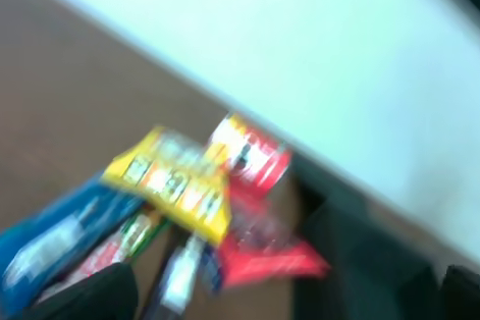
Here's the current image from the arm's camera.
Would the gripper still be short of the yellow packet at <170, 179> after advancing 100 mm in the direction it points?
yep
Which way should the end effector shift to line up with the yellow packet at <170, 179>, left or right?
left
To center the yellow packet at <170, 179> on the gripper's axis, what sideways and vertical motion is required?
106 mm left; 74 mm down
